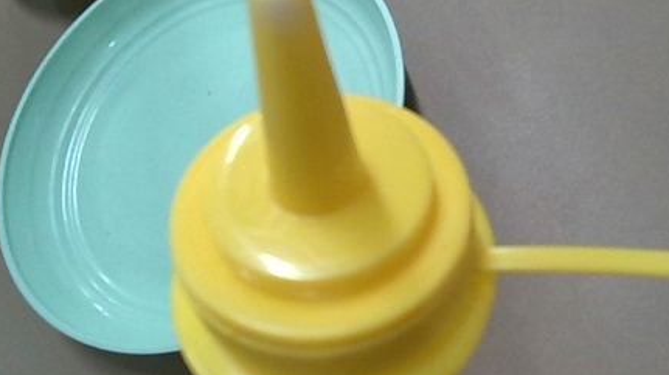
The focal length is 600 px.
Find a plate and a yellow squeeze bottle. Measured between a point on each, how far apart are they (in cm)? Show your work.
Plate: at (149, 73), depth ≈ 30.2 cm
Yellow squeeze bottle: at (332, 282), depth ≈ 6.1 cm
Gap across the image ≈ 13.8 cm
Depth gap = 30.2 − 6.1 = 24.1 cm
Straight-line distance = √(gap across the image² + depth gap²) = √(13.8² + 24.1²) = 27.8 cm
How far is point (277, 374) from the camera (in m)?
0.066
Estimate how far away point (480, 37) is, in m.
0.266
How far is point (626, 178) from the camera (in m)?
0.226
